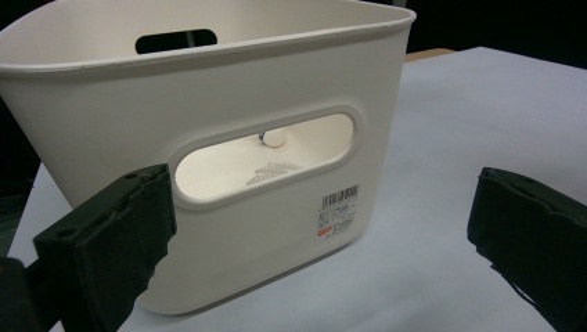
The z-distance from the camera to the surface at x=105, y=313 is 0.063 metres.
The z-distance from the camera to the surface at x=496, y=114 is 0.371 metres.
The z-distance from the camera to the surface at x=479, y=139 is 0.326 metres.
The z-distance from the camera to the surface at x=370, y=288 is 0.185 metres.
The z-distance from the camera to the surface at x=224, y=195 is 0.135 metres.
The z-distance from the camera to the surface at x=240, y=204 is 0.141 metres.
